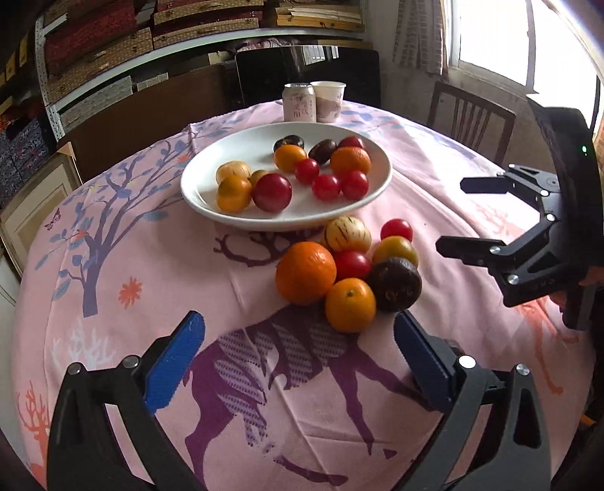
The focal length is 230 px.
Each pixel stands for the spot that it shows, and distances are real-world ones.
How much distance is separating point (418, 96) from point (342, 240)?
1.583m

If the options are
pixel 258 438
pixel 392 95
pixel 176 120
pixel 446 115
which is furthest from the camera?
pixel 392 95

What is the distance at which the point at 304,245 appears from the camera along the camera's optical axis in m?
0.160

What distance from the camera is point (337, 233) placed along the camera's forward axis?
17.5 centimetres

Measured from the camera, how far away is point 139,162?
0.378m

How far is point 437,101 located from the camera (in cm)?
65.5

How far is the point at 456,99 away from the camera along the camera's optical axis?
1.968ft

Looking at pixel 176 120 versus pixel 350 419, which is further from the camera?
pixel 176 120

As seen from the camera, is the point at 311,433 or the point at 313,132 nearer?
the point at 311,433

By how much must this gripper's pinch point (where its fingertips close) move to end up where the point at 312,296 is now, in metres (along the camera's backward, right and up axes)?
(-0.024, 0.009, 0.003)

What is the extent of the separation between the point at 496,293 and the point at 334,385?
0.172 m

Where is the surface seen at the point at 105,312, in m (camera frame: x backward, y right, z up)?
(-0.165, -0.191, -0.064)

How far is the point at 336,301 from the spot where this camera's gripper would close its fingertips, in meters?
0.026

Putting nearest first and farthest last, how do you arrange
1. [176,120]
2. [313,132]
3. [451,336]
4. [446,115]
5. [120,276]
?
[451,336]
[120,276]
[313,132]
[446,115]
[176,120]

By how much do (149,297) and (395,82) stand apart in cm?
174.4

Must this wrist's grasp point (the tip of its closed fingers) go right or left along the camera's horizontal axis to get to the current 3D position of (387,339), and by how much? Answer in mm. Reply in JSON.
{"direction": "right", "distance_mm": 64}

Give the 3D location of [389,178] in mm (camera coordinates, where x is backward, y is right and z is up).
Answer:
(-219, 93, 72)

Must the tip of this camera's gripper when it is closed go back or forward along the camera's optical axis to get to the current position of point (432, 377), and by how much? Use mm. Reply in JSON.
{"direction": "back", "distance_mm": 65}

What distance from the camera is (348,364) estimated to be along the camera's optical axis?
141mm

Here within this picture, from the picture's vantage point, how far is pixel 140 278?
192 millimetres

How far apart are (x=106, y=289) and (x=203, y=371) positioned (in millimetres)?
151

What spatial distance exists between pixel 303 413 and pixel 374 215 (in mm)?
197

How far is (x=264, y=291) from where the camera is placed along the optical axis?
0.182 meters

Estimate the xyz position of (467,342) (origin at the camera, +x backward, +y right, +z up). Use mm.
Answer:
(-136, 133, -74)

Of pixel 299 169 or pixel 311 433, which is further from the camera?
pixel 299 169

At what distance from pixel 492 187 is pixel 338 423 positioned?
0.800 feet

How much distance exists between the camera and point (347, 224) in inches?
6.96
